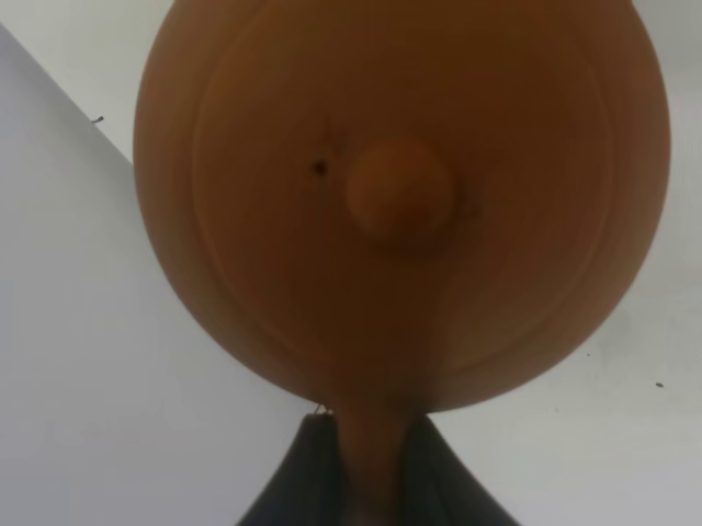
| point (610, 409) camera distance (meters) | 0.310 |
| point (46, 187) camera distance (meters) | 0.334 |
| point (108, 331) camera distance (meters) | 0.373 |
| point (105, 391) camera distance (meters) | 0.383 |
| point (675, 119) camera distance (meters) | 0.183 |
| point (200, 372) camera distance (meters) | 0.415 |
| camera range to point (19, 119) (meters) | 0.322 |
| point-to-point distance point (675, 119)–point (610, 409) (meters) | 0.169 |
